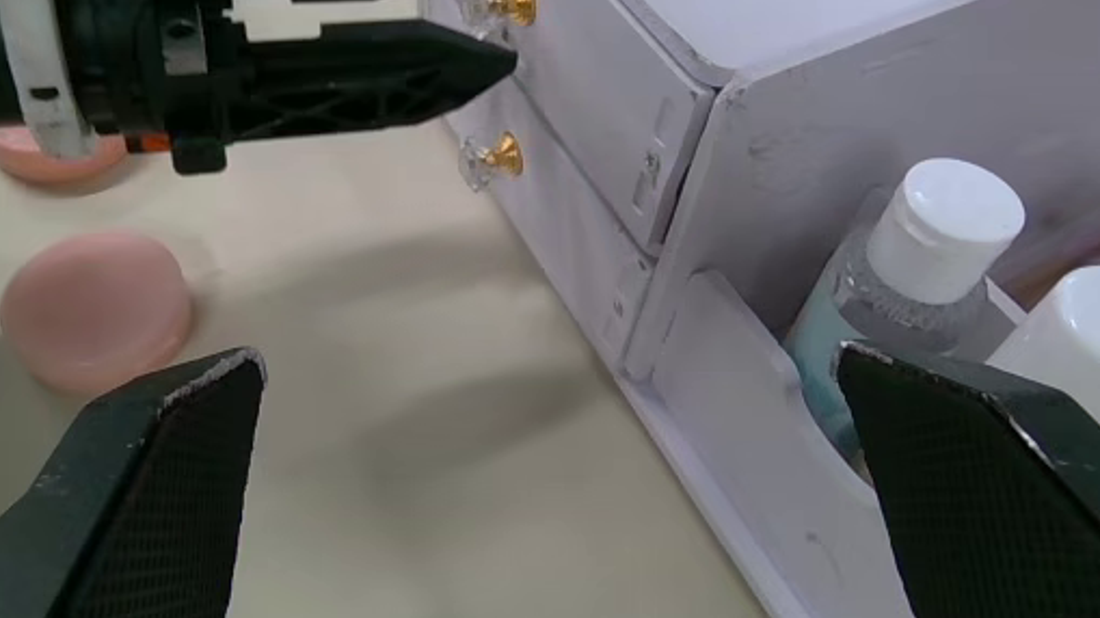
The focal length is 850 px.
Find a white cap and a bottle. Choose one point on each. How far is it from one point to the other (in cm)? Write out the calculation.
White cap: at (954, 217), depth ≈ 15.6 cm
Bottle: at (900, 286), depth ≈ 16.7 cm
Gap across the image ≈ 1.3 cm
Depth gap = 16.7 - 15.6 = 1.1 cm
Straight-line distance = sqrt(gap across the image^2 + depth gap^2) = sqrt(1.3^2 + 1.1^2) = 1.7 cm
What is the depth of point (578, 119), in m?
0.222
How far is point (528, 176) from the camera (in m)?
0.265
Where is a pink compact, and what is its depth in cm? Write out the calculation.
Pixel: (98, 307)
Edge pixels: (13, 348), (180, 272)
Size in pixels = sqrt((180 - 13)^2 + (348 - 272)^2) = 183 px
Physical size ≈ 5.2 cm
Depth = focal length * physical size / size in pixels = 850 * 5.2 / 183 = 24.2 cm
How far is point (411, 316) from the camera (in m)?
0.272
